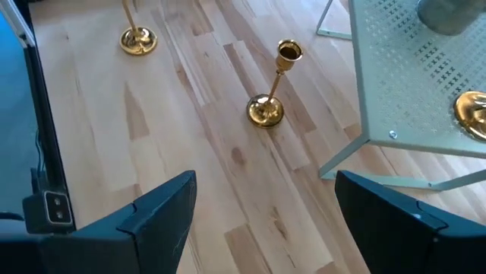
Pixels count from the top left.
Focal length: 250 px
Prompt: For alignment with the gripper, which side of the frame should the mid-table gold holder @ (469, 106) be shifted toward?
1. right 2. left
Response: 2. left

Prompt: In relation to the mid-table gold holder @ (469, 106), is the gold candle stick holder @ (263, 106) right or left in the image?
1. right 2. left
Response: 2. left

